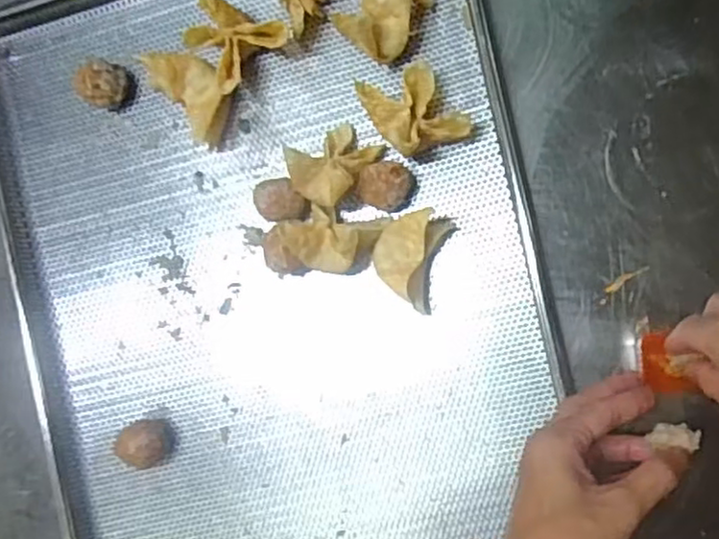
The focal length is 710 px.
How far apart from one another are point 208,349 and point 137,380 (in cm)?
6.5

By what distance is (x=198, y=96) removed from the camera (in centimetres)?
56.6

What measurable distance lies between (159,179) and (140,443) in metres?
0.210

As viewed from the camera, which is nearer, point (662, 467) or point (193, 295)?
point (662, 467)

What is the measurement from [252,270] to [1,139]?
23.1 centimetres

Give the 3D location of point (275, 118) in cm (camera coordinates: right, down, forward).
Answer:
(-6.4, -11.7, 57.8)

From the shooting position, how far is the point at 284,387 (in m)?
0.561

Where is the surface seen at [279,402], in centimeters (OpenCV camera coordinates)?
(-6.2, 10.7, 56.2)

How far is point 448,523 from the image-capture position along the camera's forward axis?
52.8 centimetres

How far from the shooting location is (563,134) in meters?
0.531

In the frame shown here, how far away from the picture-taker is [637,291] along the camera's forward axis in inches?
20.03

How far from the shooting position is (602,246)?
51.6 centimetres

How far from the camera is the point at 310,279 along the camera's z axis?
22.09 inches

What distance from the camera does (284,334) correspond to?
0.562 meters

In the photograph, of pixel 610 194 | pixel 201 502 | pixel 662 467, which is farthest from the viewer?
pixel 201 502

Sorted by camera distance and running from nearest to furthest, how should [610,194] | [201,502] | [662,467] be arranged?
[662,467], [610,194], [201,502]

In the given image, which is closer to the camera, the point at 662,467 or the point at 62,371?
the point at 662,467

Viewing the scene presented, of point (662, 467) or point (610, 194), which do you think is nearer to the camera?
point (662, 467)

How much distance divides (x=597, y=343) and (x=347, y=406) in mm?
197

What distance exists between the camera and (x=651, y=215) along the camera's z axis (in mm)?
512

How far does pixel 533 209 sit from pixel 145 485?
376 millimetres

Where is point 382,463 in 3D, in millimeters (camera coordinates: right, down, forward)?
(19, 152, 540)

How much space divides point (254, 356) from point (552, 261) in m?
0.244
